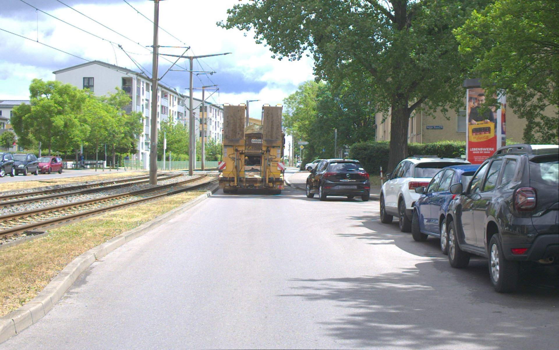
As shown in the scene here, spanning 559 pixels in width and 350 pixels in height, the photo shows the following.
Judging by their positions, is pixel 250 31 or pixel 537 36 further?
pixel 250 31

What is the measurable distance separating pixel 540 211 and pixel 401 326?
99.0 inches

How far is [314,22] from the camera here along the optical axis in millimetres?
43233

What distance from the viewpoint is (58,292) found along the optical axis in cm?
1071

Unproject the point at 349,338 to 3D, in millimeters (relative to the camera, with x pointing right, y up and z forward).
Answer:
(627, -1447, 8729)

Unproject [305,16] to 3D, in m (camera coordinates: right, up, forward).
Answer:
(1.18, 6.49, 42.22)

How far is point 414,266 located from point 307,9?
2829 cm

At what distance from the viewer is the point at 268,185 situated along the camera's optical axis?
38.4 m

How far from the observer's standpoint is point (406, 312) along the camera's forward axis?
402 inches

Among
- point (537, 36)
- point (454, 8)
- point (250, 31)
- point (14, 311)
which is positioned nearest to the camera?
point (14, 311)

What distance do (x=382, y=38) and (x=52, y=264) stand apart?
30943mm

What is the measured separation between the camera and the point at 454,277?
13.3 m

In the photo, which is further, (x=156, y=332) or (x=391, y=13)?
(x=391, y=13)

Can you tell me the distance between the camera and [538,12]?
78.7ft

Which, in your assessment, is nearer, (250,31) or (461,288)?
(461,288)

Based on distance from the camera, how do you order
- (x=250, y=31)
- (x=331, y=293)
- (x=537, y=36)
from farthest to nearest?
(x=250, y=31)
(x=537, y=36)
(x=331, y=293)

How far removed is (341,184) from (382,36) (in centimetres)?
1408

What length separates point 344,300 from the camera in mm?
10978

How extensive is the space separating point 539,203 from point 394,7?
38956 mm

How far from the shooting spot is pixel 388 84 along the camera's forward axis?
149ft

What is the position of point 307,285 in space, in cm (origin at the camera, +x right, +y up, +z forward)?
(36, -139, 1226)

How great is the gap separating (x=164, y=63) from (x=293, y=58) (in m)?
10.4

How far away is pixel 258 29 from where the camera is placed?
44.3 meters
